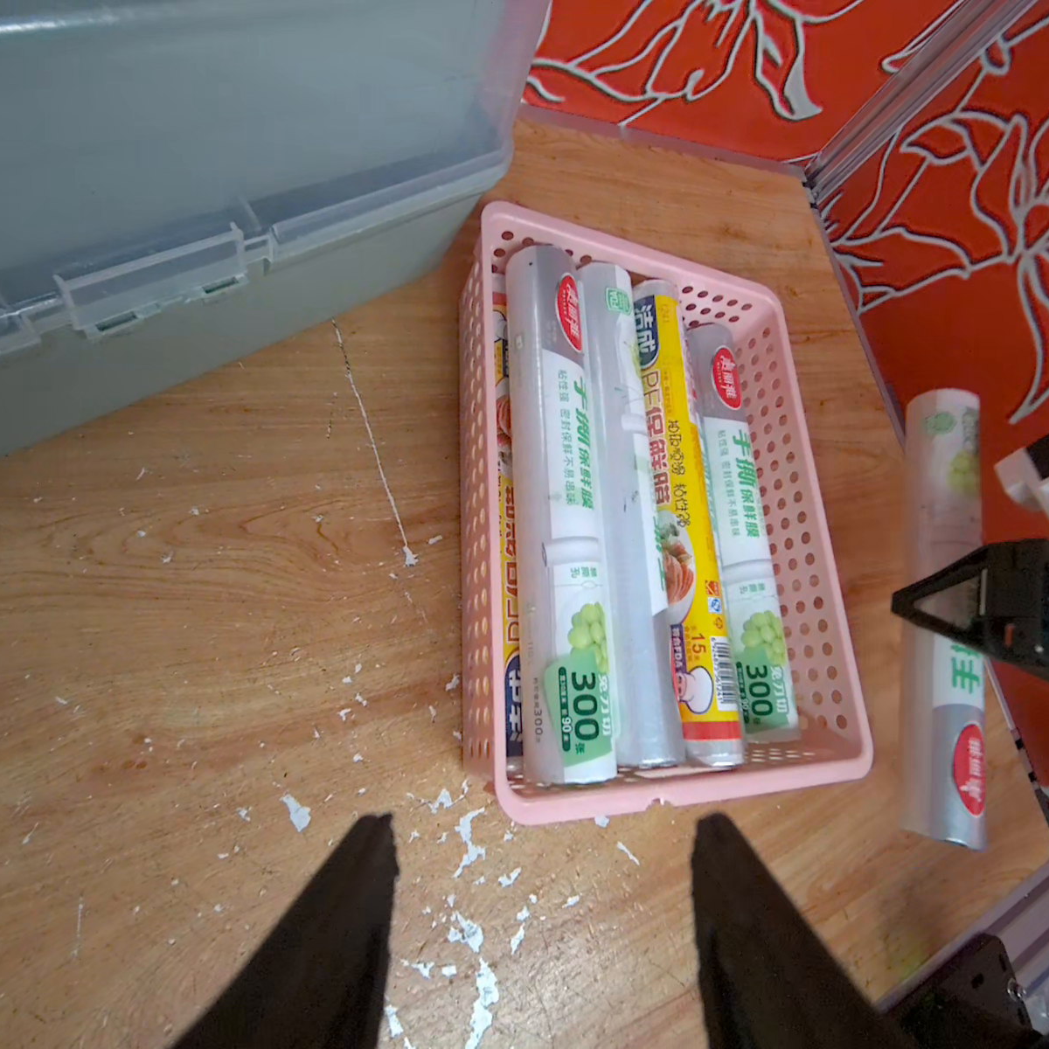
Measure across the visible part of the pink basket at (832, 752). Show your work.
True size: about 33.7 cm
Opposite edges: (603, 235), (674, 804)
Apparent size = sqrt((674 - 603)^2 + (804 - 235)^2) = 573 px
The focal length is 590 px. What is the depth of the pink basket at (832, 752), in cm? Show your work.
Distance from the camera = focal length * true size / apparent size = 590 * 33.7 / 573 = 34.7 cm
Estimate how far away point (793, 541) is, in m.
0.43
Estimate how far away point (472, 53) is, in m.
0.28
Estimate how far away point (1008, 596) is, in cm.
36.7
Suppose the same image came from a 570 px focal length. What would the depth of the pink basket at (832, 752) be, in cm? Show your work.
Distance from the camera = focal length * true size / apparent size = 570 * 33.7 / 573 = 33.5 cm
